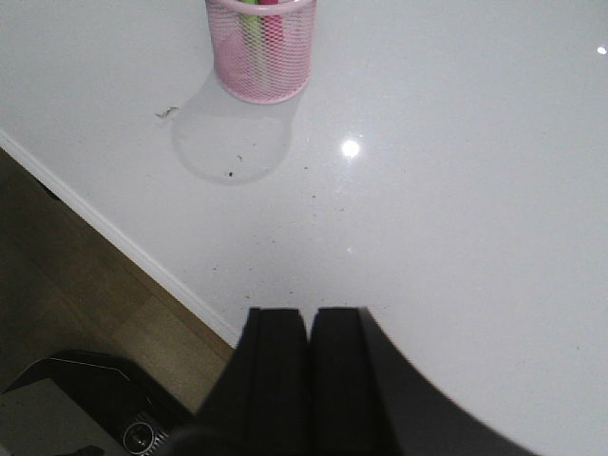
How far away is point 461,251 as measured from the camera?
13.48 inches

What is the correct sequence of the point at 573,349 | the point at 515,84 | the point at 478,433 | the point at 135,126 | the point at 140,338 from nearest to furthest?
the point at 478,433 → the point at 573,349 → the point at 135,126 → the point at 515,84 → the point at 140,338

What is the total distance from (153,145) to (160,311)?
2.637 feet

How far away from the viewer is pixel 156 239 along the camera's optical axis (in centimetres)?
33.2

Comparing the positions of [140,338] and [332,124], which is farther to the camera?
[140,338]

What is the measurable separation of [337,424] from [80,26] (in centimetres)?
42.6

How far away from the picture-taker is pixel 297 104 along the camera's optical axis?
0.385m

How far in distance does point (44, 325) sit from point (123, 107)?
0.880m

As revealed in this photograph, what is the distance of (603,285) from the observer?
0.338 m

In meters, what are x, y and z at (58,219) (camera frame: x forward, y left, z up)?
(1.161, 0.597, -0.007)

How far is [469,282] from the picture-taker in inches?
13.12

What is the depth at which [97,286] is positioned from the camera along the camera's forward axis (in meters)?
1.103

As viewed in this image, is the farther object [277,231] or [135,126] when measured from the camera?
[135,126]

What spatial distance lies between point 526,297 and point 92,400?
2.899 ft

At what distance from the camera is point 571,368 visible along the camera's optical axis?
0.314 m

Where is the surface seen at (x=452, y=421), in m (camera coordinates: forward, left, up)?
(0.077, -0.025, -0.033)

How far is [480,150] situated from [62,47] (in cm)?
35.5

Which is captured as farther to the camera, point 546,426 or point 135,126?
point 135,126

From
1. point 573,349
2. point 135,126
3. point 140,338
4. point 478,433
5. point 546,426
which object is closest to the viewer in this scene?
point 478,433

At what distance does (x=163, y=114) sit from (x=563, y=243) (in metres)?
0.321

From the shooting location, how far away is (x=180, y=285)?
32.1cm

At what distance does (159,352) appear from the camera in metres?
1.052

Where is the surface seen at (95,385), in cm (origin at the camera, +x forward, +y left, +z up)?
(95.7, 41.7, -34.1)
